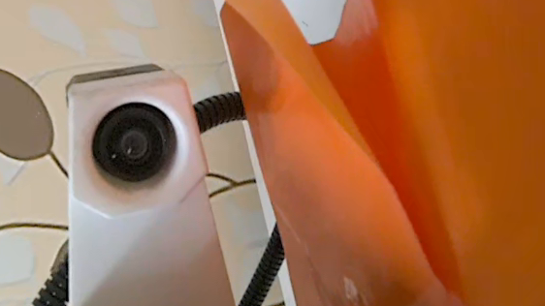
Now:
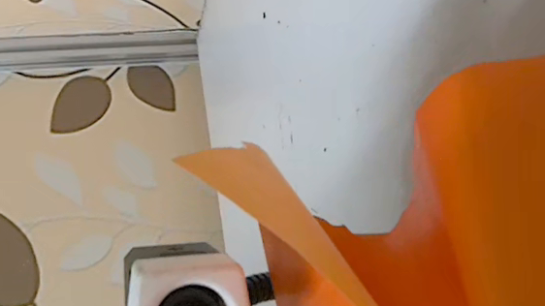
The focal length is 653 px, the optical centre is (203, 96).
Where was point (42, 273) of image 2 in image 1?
[54, 123]
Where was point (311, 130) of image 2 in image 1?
out of view
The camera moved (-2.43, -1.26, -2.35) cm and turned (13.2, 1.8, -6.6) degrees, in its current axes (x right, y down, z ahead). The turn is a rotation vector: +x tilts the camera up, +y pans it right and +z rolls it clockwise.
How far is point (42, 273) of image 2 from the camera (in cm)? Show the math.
Same point in image 1: (54, 123)
Lens distortion: small, but non-square pixels can throw off triangulation
Depth by eye ≈ 80.2 cm
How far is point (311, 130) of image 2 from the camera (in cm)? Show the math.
Same point in image 1: out of view, so can't triangulate
Depth by eye ≈ 44.4 cm
